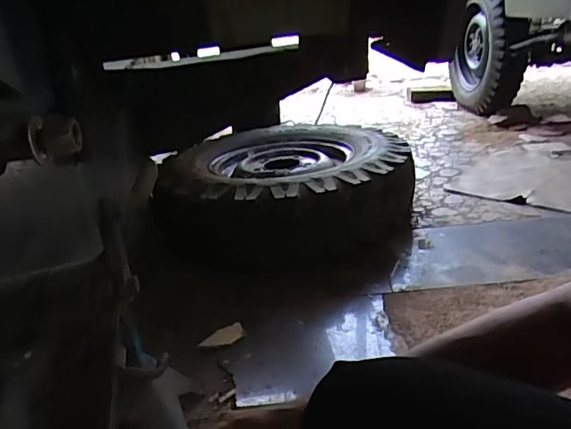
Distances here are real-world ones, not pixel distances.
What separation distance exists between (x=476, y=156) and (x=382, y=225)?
23.19 inches

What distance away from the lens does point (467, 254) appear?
3.848ft

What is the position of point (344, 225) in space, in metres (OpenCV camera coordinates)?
(0.138, 0.026, 1.186)

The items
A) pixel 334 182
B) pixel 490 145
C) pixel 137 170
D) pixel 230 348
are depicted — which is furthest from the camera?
pixel 490 145

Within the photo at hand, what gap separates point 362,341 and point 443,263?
30.7 centimetres

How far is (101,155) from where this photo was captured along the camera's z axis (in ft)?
2.380

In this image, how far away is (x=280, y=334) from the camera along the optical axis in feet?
3.377

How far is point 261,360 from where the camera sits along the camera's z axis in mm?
978

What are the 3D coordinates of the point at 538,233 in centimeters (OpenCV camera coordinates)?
(60.6, 4.4, 120.4)

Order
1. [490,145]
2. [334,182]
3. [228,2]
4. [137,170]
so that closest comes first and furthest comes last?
[228,2]
[137,170]
[334,182]
[490,145]

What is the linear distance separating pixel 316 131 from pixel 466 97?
614 mm

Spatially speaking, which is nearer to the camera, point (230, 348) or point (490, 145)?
point (230, 348)

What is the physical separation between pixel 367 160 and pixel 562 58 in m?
0.895

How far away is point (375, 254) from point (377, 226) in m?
0.070

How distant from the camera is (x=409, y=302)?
41.96 inches

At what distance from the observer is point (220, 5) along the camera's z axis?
67.2 centimetres

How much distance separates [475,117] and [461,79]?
177mm

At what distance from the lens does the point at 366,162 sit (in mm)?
1218

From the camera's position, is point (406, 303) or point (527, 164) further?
point (527, 164)

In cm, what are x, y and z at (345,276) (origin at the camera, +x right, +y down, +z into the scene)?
(14.6, 14.9, 121.6)

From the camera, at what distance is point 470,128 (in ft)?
5.813

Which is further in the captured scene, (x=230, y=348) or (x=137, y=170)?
(x=230, y=348)

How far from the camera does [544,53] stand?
1.577 metres
